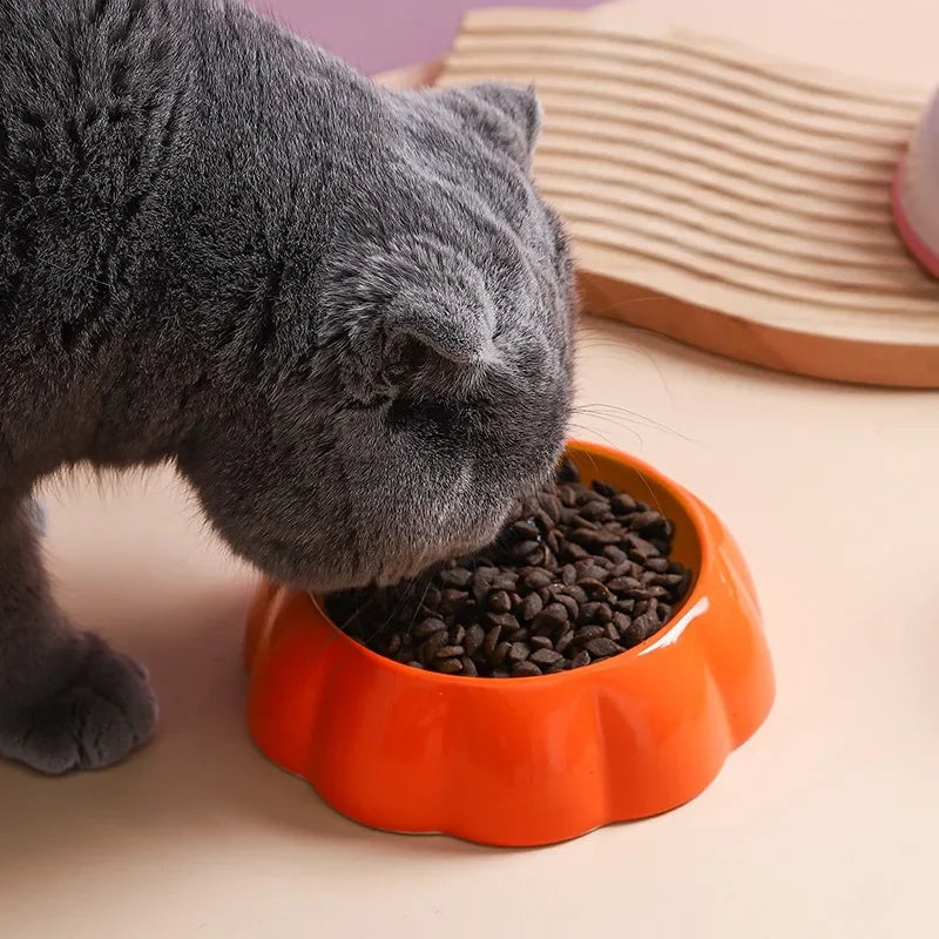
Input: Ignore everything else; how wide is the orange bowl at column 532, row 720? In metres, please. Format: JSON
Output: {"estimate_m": 0.150}
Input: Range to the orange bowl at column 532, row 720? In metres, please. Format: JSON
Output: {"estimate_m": 0.556}
